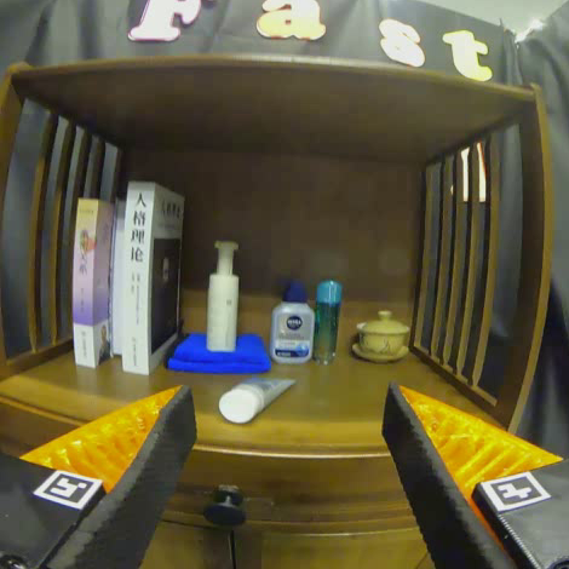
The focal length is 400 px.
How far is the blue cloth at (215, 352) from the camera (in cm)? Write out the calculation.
Actual size ~ 12.2 cm
Opposite edges: (173, 352), (267, 354)
Size in the image = sqrt((267 - 173)**2 + (354 - 352)**2) = 94 px
Depth = focal length * actual size / size in the image = 400 * 12.2 / 94 = 51.9 cm
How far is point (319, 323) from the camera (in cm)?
55.7
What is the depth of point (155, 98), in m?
0.40
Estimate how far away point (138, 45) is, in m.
1.13
